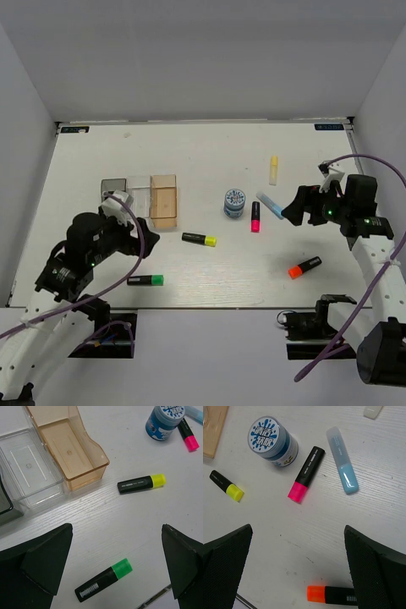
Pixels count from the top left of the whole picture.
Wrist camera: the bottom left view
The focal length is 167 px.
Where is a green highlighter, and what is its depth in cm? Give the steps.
Position in the image: (103, 579)
Endpoints: (77, 596), (130, 563)
Apparent size = √((130 - 77)² + (596 - 563)²) = 62 px
Real size ≈ 10.5 cm
Depth = focal length · real size / apparent size = 167 · 10.5 / 62 = 28.3 cm
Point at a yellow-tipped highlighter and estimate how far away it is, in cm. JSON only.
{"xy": [141, 483], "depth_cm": 34.3}
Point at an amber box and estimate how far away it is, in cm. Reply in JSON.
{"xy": [88, 473], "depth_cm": 27.2}
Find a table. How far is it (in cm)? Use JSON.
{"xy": [129, 520], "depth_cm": 33.6}
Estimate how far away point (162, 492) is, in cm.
36.9
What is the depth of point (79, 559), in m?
0.298
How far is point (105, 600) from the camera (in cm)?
29.4
